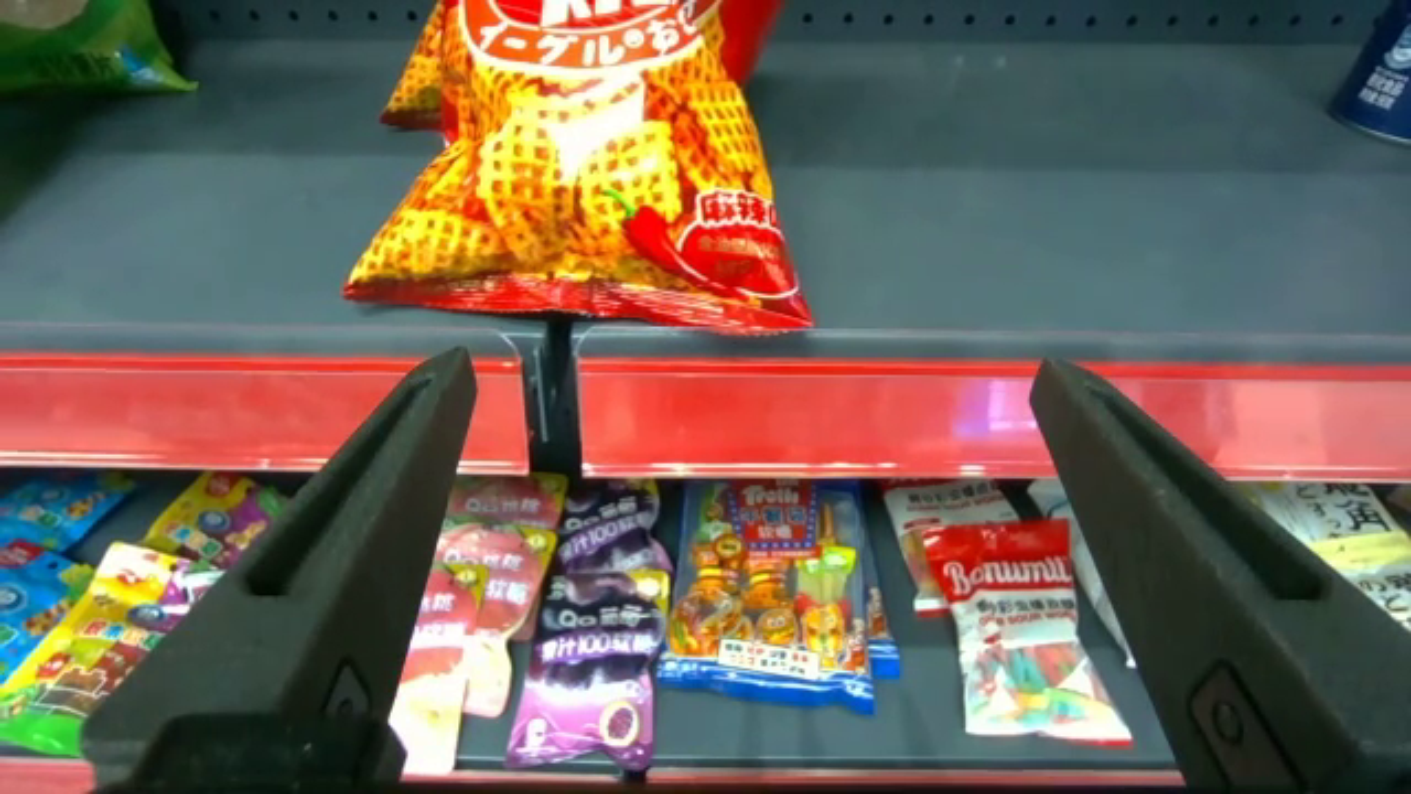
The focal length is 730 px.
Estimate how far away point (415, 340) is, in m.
0.230
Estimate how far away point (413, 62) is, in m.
0.331
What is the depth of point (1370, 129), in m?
0.357
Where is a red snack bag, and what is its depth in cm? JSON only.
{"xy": [1002, 565], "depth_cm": 63.6}
